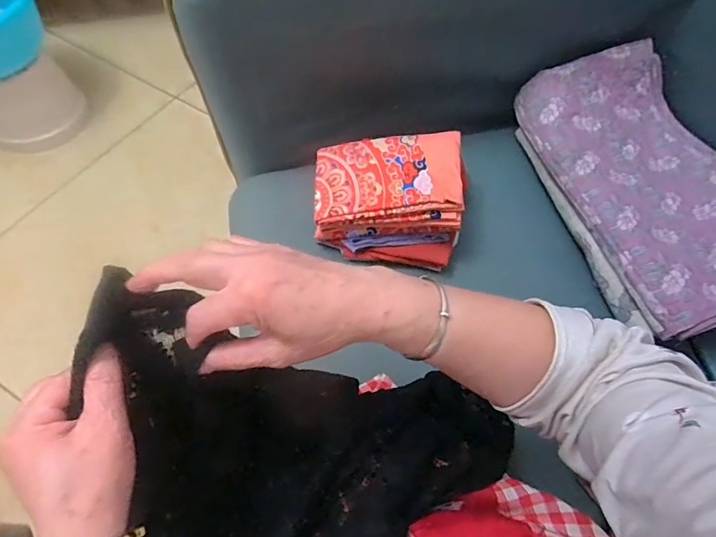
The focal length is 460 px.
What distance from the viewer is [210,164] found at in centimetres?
121.5

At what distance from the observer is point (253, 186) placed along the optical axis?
0.75 metres

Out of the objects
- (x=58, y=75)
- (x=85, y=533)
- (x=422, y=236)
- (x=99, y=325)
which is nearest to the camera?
(x=85, y=533)

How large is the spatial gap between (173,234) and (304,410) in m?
0.81

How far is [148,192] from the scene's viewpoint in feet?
3.95

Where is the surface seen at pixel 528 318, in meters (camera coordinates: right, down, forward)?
(0.123, 0.036, 0.325)

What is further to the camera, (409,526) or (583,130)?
(583,130)

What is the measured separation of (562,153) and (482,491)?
461 millimetres

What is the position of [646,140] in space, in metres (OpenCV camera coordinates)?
(0.424, -0.188, 0.650)

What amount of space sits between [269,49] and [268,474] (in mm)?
484

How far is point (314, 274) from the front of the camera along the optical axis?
29.5 centimetres

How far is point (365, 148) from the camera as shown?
64.1 cm

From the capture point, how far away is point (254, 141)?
68.7 cm

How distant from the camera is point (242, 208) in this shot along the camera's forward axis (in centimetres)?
76.1

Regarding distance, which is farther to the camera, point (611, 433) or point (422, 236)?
point (422, 236)

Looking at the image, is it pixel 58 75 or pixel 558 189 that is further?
pixel 58 75

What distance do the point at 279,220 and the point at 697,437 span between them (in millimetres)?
635

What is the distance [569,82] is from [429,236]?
0.32 metres

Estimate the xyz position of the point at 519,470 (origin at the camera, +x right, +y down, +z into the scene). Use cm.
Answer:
(18.0, 22.5, 50.3)

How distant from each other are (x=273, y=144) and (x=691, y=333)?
611mm

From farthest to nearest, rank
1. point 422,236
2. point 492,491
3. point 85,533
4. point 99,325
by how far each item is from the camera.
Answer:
1. point 422,236
2. point 492,491
3. point 99,325
4. point 85,533

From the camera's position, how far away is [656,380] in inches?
11.24

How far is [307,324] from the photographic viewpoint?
0.931ft
